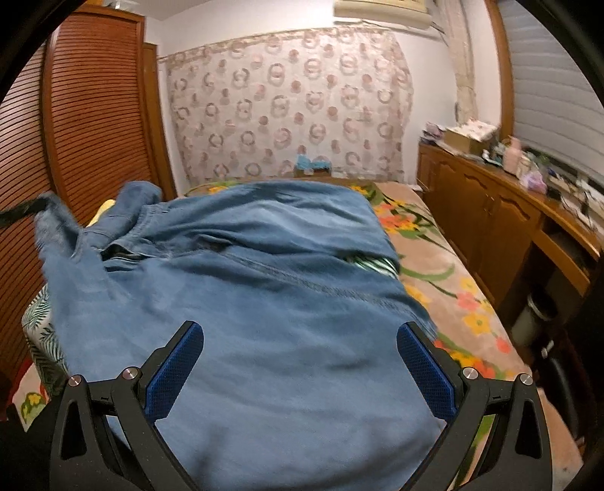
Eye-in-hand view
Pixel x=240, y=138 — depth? 1.90 meters
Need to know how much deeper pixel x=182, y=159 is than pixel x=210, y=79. 0.47 meters
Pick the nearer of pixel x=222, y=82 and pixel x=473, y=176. Pixel x=473, y=176
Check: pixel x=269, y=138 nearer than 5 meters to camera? Yes
